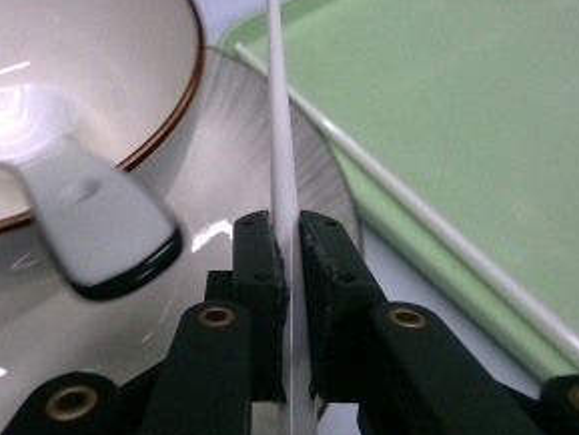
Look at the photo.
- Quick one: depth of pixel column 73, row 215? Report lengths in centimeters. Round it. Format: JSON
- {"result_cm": 6}
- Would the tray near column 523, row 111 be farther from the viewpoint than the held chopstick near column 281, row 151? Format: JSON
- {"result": true}
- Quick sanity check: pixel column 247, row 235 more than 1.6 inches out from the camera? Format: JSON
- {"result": true}
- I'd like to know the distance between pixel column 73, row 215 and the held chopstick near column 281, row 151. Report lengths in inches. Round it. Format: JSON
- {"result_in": 3}
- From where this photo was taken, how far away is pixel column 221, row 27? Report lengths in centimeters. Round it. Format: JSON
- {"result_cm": 23}
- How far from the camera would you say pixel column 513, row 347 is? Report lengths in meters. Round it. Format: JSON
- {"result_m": 0.16}
